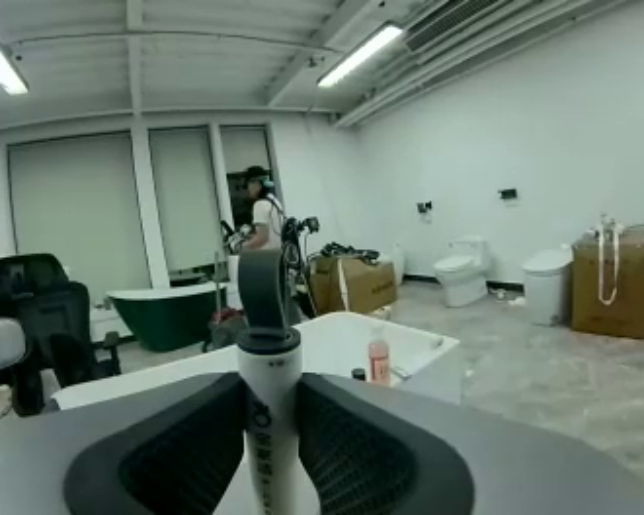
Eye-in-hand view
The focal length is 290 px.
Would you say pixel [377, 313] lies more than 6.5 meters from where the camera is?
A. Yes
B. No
B
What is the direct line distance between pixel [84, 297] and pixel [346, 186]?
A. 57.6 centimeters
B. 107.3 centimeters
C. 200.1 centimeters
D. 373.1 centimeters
D
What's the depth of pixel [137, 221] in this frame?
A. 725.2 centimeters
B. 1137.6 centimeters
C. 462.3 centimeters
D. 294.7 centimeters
D
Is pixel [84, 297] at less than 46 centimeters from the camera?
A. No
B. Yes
A
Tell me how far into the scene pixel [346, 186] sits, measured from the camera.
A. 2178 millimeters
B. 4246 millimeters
B
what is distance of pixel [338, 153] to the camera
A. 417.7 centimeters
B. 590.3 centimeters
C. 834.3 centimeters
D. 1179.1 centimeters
A
